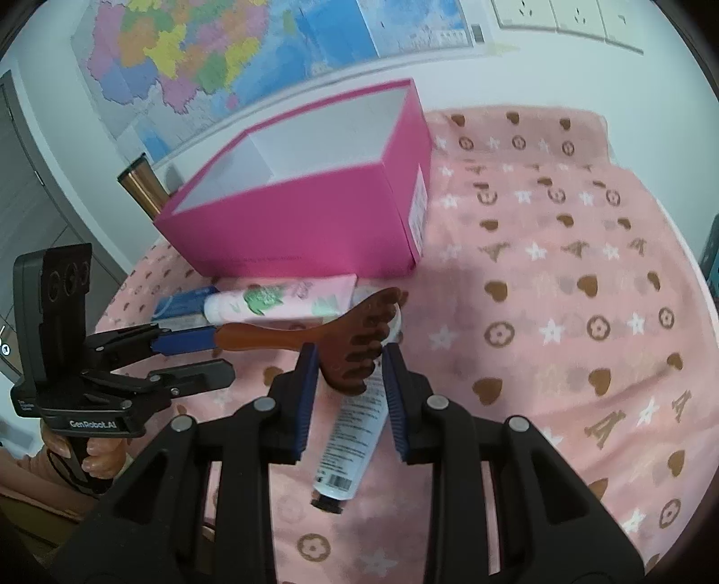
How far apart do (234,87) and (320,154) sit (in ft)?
0.693

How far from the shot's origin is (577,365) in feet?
0.398

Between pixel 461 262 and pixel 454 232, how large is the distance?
37mm

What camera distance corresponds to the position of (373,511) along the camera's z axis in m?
0.113

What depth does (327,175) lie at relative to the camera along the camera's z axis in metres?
0.162

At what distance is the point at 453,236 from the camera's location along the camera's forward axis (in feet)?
0.757

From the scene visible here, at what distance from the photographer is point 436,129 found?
324 mm

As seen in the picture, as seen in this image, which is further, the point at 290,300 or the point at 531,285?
the point at 290,300

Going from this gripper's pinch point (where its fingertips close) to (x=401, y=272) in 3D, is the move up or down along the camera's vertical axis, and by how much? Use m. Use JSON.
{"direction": "up", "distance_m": 0.044}

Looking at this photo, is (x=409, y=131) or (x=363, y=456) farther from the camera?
(x=409, y=131)

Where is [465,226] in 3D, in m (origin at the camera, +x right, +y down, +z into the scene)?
(0.106, -0.050, 0.233)

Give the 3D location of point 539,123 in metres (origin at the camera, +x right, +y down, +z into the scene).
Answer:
(0.254, -0.211, 0.258)

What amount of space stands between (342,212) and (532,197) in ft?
0.647

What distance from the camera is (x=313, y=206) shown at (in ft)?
0.611

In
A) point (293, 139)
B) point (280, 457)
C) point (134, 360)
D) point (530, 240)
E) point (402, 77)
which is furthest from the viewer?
point (293, 139)

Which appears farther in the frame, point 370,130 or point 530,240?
point 370,130

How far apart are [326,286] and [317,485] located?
15.0 cm

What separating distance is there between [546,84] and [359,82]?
10.69 inches

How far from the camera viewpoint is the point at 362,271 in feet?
0.765

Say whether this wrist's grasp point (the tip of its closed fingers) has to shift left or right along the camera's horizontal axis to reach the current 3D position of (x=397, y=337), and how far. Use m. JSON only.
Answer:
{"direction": "right", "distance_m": 0.033}

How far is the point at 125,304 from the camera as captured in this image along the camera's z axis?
1.282 feet

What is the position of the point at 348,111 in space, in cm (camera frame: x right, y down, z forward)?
(0.0, -23.9, 33.6)

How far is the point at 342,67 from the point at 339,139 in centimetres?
11.6

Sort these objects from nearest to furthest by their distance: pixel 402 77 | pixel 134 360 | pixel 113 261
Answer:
pixel 134 360, pixel 402 77, pixel 113 261

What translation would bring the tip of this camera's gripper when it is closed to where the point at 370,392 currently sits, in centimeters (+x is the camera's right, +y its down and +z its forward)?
(1.2, 3.0, 2.7)

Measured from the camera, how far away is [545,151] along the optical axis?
0.280m

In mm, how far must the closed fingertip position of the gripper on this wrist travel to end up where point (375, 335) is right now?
16
